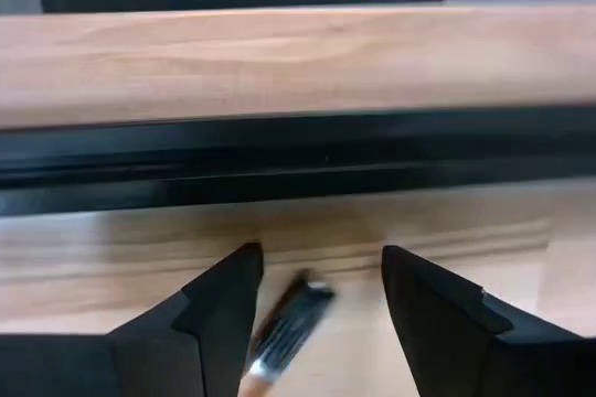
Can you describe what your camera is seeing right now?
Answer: I see a pale wooden surface with a glossy black strip running across it and a band of light wood above that. My two black gripper fingers come in from the bottom, with a small slanted object, dark with an orange-brown end, between them.
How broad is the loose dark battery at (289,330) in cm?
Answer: Approximately 1.4 cm.
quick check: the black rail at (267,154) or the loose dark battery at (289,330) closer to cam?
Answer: The black rail is closest.
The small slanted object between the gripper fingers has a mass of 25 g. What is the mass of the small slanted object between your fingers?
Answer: 25 g
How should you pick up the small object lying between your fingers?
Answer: Line the fingers up with its slanted sides and close them gently so it doesn't roll or slip away.
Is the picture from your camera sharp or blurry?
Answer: Rather blurry
